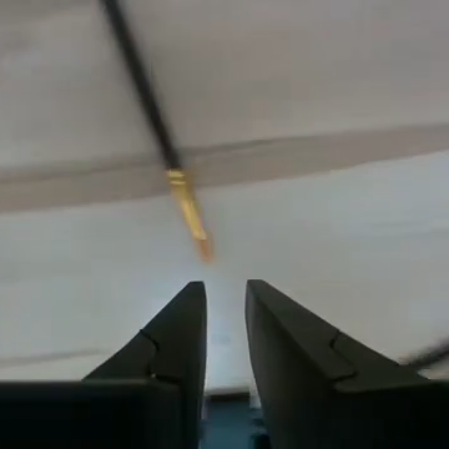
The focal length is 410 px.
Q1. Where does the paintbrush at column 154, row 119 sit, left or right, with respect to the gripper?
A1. Left.

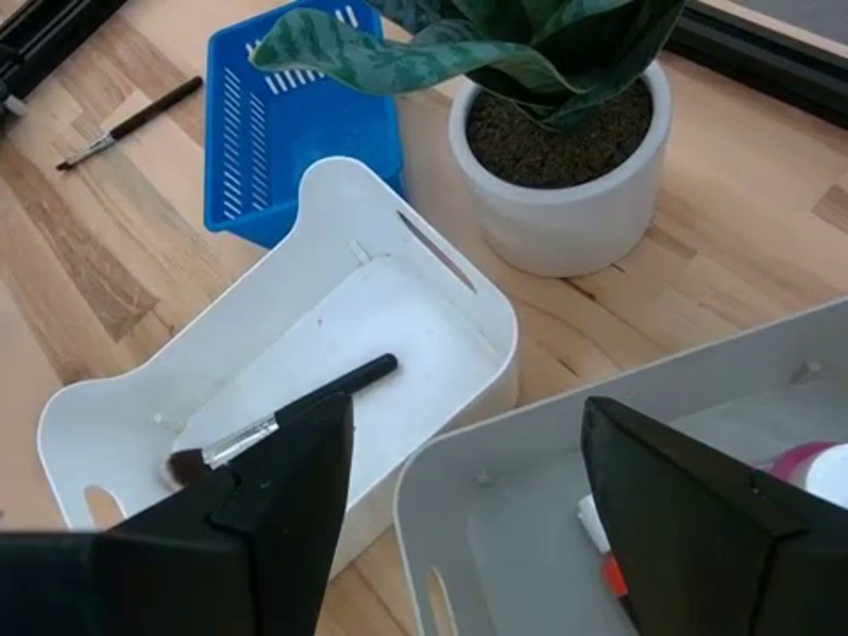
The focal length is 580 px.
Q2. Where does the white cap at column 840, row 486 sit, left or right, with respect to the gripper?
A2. Right.

